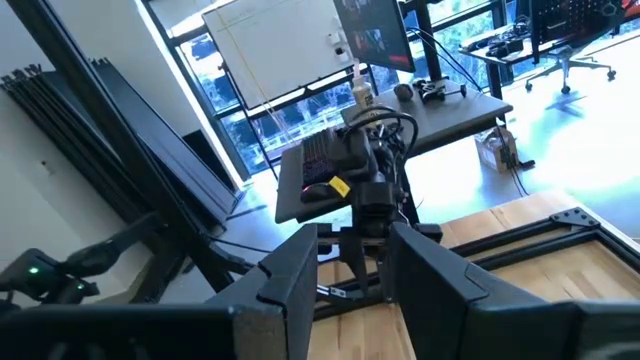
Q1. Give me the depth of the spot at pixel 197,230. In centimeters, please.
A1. around 59.9 centimeters

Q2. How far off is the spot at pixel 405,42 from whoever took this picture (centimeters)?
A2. around 88.6 centimeters

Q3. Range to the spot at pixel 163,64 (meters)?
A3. around 2.961 meters

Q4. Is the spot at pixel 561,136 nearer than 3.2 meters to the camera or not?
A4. yes

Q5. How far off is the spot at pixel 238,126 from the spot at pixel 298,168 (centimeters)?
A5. around 250.8 centimeters

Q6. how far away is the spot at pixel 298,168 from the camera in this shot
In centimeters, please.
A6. around 131.1 centimeters

